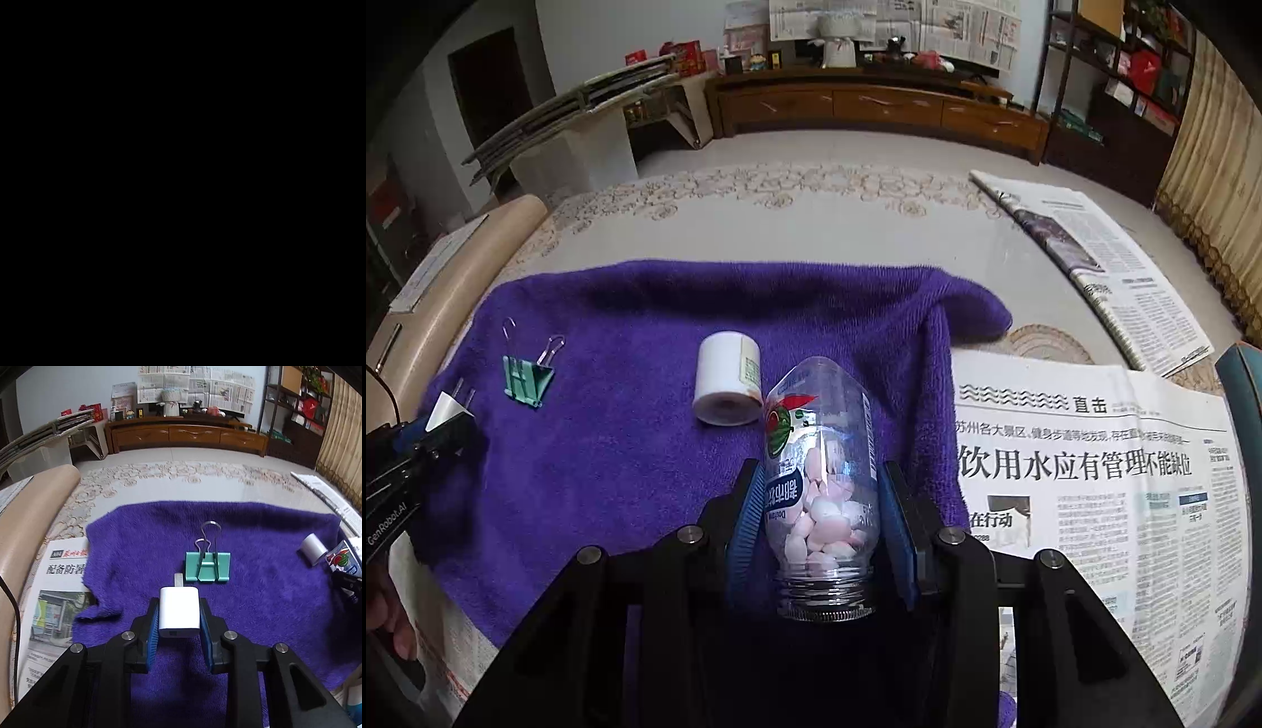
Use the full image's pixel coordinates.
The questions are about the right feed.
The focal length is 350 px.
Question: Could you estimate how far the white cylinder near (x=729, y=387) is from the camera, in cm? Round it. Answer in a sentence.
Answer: The z-distance from the camera to the white cylinder near (x=729, y=387) is 13 centimeters.

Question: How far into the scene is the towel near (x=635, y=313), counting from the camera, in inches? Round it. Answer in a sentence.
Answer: The towel near (x=635, y=313) is at a depth of 7 inches.

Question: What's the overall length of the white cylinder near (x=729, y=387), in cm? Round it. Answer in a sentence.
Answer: At full length, the white cylinder near (x=729, y=387) measures close to 4 centimeters.

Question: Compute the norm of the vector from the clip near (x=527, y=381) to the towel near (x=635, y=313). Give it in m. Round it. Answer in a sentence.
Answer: As the crow flies, the clip near (x=527, y=381) to the towel near (x=635, y=313) is 0.08 meters.

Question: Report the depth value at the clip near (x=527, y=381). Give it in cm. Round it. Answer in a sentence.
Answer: The clip near (x=527, y=381) is at a depth of 15 centimeters.

